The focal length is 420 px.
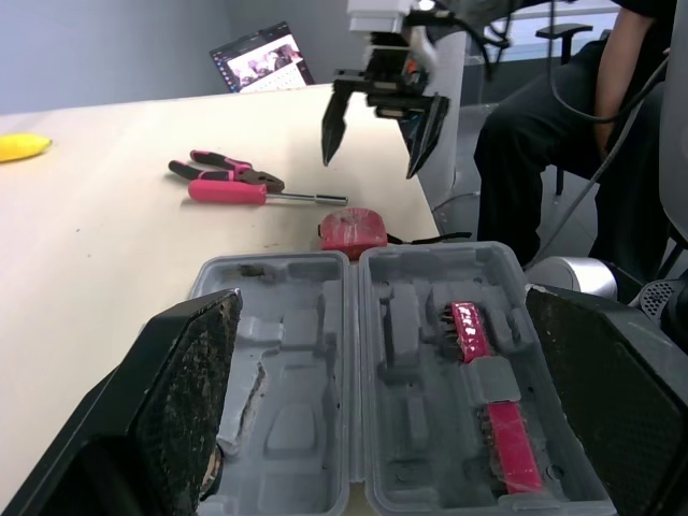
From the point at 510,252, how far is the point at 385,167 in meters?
0.208

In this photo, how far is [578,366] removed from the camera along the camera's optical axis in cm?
8.0

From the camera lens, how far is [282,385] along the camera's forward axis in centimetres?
26.4

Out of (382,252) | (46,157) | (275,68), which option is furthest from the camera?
(275,68)

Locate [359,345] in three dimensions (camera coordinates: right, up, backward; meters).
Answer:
(0.008, -0.054, -0.264)

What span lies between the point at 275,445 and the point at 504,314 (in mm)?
166

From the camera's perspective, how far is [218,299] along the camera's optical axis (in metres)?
0.089

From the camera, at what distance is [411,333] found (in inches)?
10.70

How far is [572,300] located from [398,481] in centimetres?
17.0

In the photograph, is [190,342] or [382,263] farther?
[382,263]

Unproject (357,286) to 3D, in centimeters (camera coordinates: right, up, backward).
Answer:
(0.8, -2.0, -30.5)

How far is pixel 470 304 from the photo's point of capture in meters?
0.282

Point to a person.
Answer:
(548, 118)

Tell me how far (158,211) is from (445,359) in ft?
1.123

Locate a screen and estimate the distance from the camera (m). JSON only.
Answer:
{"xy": [263, 55], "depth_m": 0.958}

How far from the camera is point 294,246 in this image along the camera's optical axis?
38.2cm

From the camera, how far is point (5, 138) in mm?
578

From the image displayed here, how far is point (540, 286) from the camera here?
101 millimetres

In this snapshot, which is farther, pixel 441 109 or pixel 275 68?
pixel 275 68
